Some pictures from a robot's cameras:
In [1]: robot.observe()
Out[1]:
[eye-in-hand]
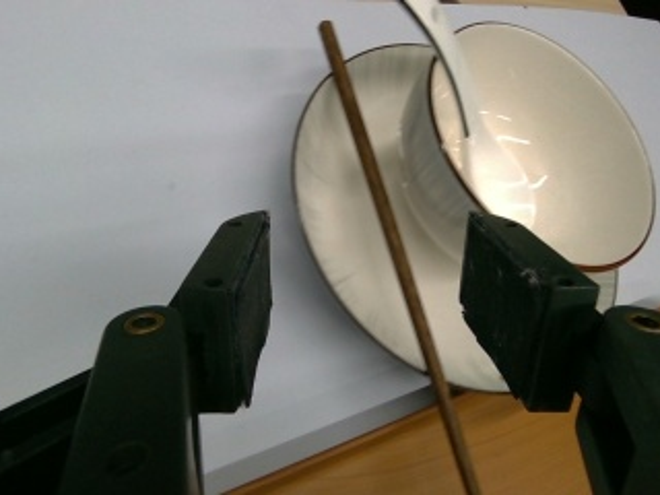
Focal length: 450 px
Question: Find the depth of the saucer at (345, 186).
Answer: 0.214 m

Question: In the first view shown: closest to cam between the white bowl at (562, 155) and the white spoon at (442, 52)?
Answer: the white spoon

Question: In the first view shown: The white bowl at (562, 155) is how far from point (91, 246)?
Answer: 0.214 m

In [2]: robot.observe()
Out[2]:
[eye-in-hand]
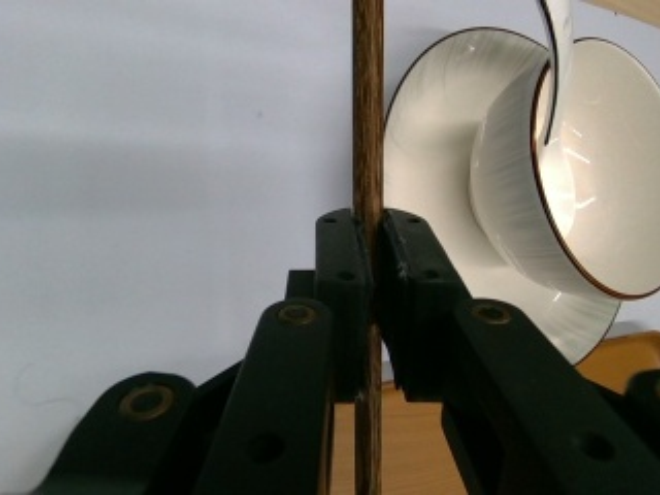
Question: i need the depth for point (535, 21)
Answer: 0.286 m

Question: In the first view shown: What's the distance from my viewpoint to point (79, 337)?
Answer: 0.163 m

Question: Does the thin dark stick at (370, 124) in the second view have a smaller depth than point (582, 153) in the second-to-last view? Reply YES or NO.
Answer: YES

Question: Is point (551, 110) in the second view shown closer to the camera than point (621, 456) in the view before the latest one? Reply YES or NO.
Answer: NO

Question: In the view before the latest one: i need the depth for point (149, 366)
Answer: 0.064 m

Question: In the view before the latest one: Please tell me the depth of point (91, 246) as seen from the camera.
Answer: 0.175 m

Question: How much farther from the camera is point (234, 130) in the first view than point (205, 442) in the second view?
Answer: 0.150 m

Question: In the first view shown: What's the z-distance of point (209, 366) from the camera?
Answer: 0.078 m

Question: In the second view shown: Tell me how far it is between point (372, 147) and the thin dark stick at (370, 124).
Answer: 0.005 m

